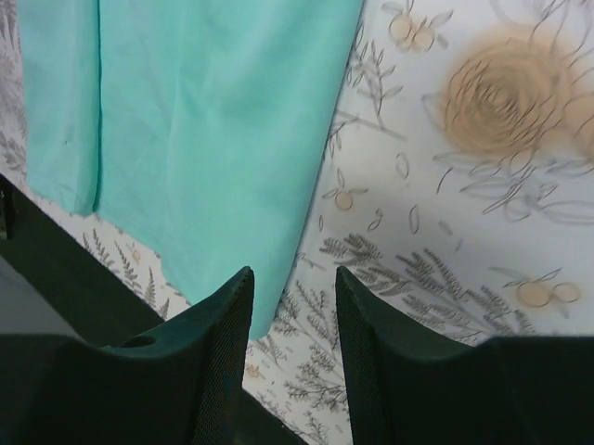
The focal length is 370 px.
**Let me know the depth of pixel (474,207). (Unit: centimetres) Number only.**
14.8

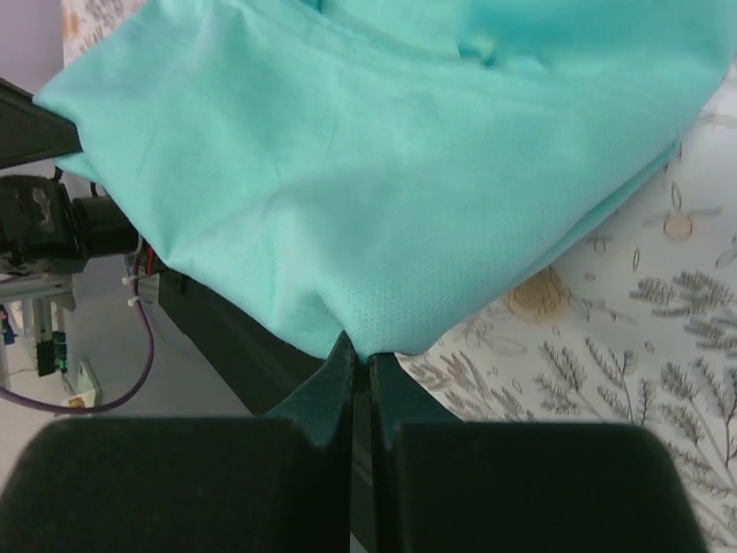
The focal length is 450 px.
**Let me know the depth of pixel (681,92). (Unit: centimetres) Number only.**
15.5

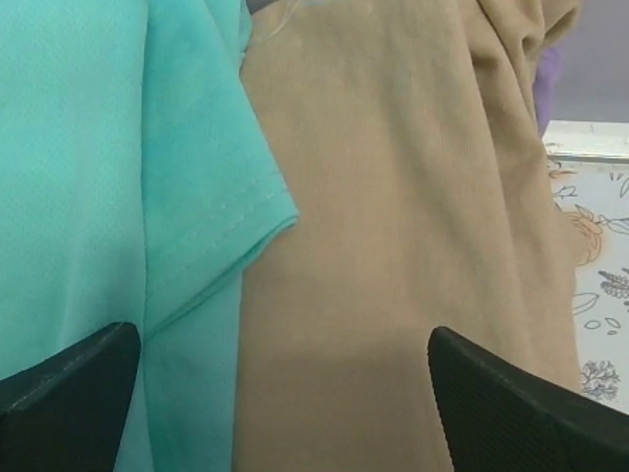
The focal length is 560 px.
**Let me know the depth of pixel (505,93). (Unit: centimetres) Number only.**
19.1

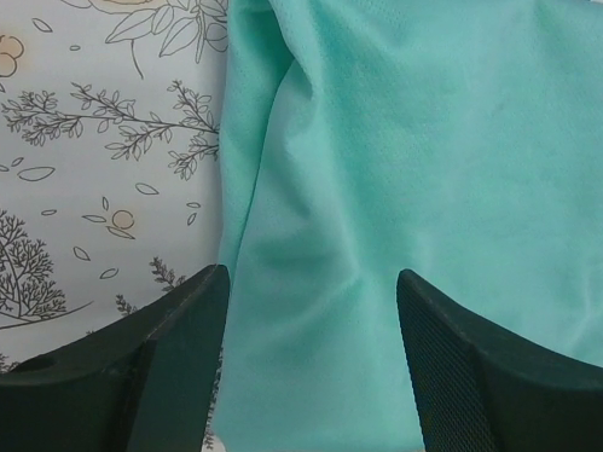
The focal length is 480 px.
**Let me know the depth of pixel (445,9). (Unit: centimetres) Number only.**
15.9

